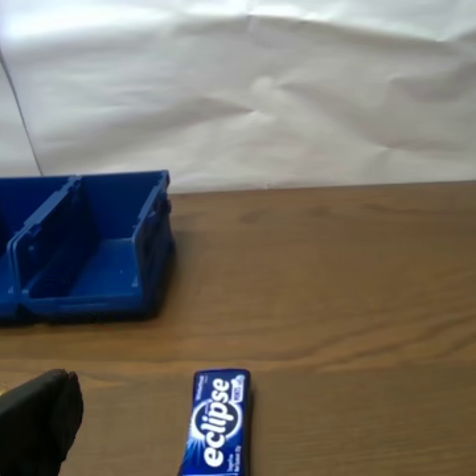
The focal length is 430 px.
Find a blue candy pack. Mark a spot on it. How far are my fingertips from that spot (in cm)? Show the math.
Where the fingertips would meet: at (287, 375), depth ≈ 9.9 cm
Blue candy pack: at (218, 427), depth ≈ 25.9 cm
Ahead = object depth − fingertip depth = 25.9 − 9.9 = 16.0 cm
Right of the fingertips ≈ -4.1 cm
Down from the fingertips ≈ 8.1 cm
Total distance = √(ahead² + right² + down²) = √(16.0² + (-4.1)² + 8.1²) = 18.4 cm
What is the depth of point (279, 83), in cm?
55.2
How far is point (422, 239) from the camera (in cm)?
49.8
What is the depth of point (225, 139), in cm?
58.4
